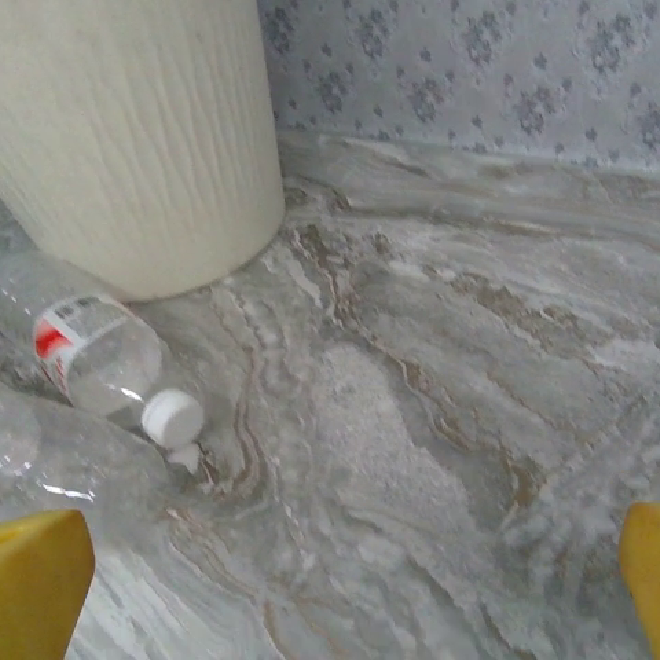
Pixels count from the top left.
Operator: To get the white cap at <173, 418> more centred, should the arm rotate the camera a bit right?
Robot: no
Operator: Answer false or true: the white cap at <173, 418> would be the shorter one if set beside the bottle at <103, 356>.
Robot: true
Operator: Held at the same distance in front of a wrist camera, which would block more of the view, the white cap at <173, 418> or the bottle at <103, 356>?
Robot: the bottle
